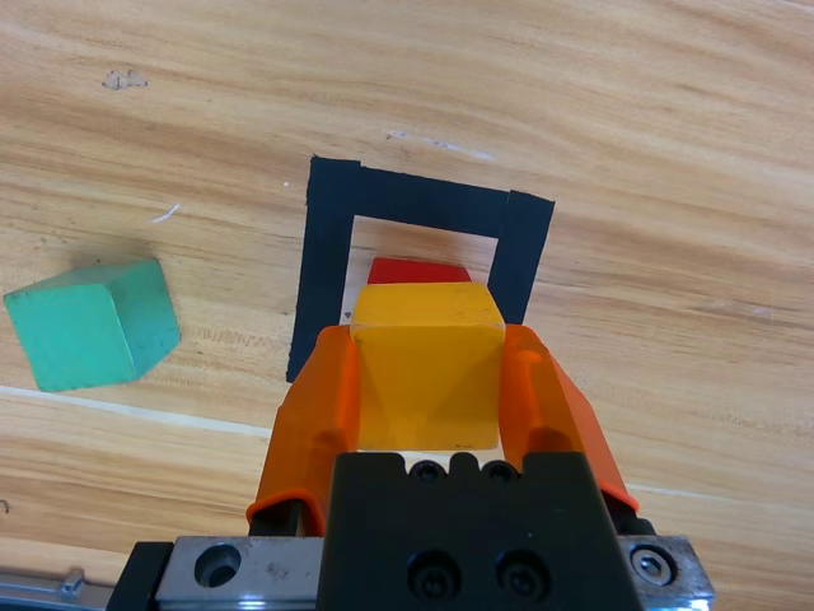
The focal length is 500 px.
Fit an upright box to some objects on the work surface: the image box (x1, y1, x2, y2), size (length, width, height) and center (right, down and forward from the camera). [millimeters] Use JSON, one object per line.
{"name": "green cube", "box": [5, 261, 181, 392], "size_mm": [42, 42, 41], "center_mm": [-123, 5, 203]}

